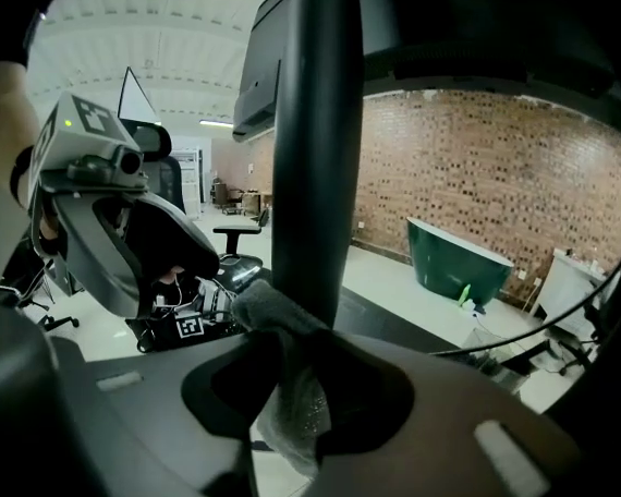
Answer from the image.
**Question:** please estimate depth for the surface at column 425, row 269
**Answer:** ~1.60m

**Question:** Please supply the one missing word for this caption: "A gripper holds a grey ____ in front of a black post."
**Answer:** Cloth

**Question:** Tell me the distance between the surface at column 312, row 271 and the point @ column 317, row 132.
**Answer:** ~0.08m

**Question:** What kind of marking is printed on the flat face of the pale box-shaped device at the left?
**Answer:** A black-and-white square marker

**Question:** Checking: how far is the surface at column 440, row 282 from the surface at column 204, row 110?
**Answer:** ~5.50m

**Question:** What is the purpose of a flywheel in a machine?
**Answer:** A flywheel stores rotational energy and helps to keep the machine's speed steady.

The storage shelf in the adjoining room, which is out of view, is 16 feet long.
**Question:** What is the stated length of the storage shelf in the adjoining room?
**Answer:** 16 feet

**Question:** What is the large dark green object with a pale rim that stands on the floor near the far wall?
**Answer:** It appears to be a freestanding bathtub.

